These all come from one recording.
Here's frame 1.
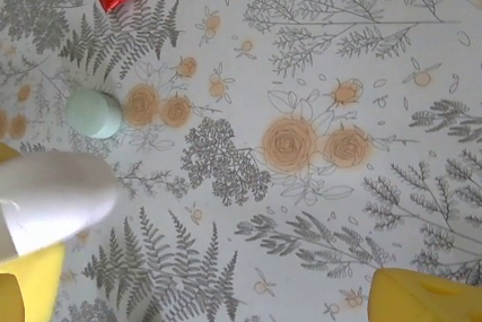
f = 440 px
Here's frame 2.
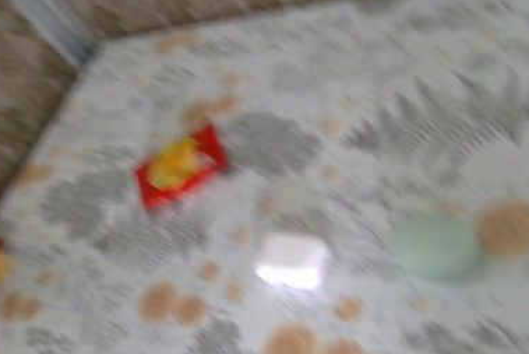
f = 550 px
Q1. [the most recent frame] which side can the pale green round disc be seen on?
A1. Right

